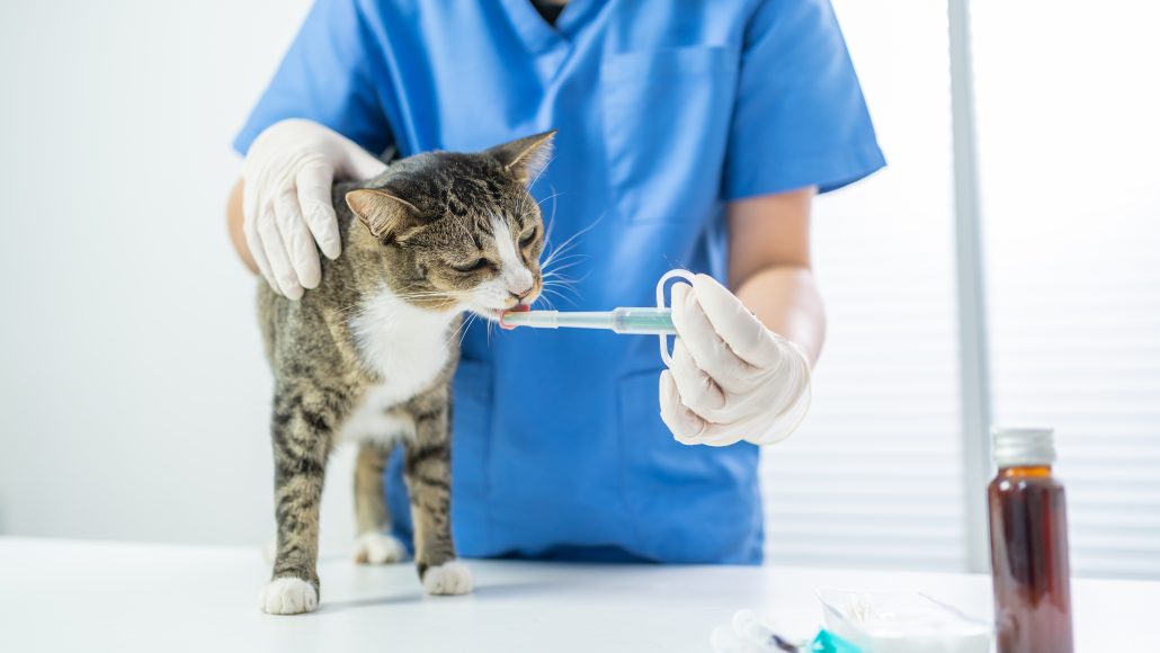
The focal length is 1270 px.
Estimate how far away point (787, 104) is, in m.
0.988
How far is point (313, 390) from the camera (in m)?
0.875
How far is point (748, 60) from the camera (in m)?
0.982
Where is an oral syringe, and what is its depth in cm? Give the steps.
Position in the image: (597, 319)
Edges: (502, 319), (671, 321)
Apparent span = √((671 − 502)² + (321 − 319)²) = 169 px
True span ≈ 10.1 cm
Depth = focal length × true span ÷ apparent span = 1270 × 10.1 ÷ 169 = 75.9 cm
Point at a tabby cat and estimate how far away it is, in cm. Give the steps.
Position in the image: (393, 350)
Edges: (296, 611), (466, 155)
Apparent span = √((466 − 296)² + (611 − 155)²) = 487 px
True span ≈ 33.3 cm
Depth = focal length × true span ÷ apparent span = 1270 × 33.3 ÷ 487 = 86.8 cm
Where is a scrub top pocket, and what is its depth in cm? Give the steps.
Position in the image: (666, 130)
Edges: (654, 223), (678, 48)
Apparent span = √((678 − 654)² + (223 − 48)²) = 177 px
True span ≈ 13.5 cm
Depth = focal length × true span ÷ apparent span = 1270 × 13.5 ÷ 177 = 96.9 cm
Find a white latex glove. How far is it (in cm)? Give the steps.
Position in the image: (296, 199)
Edges: (277, 291), (314, 123)
Apparent span = √((314 − 277)² + (291 − 123)²) = 172 px
True span ≈ 12.2 cm
Depth = focal length × true span ÷ apparent span = 1270 × 12.2 ÷ 172 = 90.1 cm
